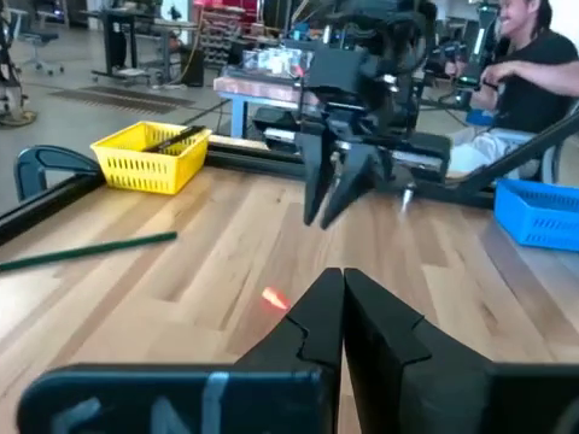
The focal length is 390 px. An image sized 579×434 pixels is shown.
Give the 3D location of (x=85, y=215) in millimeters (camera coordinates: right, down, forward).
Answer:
(-229, -2, 451)

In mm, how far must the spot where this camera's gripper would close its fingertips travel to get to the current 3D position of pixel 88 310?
273

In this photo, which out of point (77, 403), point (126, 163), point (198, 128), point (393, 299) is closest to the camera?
point (77, 403)

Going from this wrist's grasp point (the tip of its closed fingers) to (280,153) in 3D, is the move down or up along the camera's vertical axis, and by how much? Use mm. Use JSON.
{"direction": "up", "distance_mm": 127}

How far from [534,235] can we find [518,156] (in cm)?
14.0

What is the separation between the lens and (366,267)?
409 millimetres

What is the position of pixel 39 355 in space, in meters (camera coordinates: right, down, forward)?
(-0.167, 0.093, 0.269)

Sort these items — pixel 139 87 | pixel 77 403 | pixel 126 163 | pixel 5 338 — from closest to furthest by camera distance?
pixel 77 403 < pixel 5 338 < pixel 126 163 < pixel 139 87

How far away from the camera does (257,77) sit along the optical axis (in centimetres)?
168.5

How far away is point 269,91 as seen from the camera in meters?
1.591

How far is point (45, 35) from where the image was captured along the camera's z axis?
5.070 metres

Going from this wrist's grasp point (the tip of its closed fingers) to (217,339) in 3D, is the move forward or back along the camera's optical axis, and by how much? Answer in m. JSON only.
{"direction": "forward", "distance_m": 0.188}

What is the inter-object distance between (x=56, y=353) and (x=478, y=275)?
1.290 feet

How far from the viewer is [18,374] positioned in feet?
0.833

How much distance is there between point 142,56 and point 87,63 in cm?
69.7

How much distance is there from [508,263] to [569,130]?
0.242m

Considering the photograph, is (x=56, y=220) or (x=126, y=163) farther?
(x=126, y=163)

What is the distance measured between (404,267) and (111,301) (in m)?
0.285

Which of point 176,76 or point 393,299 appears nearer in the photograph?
point 393,299

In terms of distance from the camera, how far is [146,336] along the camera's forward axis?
0.293 metres

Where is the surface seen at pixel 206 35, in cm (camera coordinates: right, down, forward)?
(-107.7, -238.2, 519.3)

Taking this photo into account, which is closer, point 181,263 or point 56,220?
point 181,263

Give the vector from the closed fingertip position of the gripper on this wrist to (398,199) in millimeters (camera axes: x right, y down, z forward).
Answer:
(152, -47, 485)

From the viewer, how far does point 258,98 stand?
63.39 inches

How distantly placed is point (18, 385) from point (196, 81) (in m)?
5.582

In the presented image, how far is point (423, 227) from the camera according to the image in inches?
20.15

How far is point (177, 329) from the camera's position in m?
0.302
